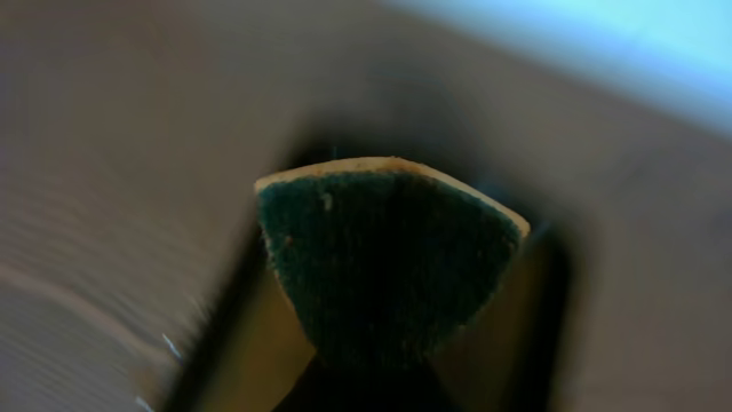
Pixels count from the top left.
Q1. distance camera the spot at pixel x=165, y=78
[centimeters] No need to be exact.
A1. 26 cm

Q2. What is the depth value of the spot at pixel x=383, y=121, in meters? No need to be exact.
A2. 0.26 m

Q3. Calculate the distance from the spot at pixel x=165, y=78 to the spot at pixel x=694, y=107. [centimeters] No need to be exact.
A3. 40 cm

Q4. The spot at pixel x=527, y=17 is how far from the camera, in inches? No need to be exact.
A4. 12 in

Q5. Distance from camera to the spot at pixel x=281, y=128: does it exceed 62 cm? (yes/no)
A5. no

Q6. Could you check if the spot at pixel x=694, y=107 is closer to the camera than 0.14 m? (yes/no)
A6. no

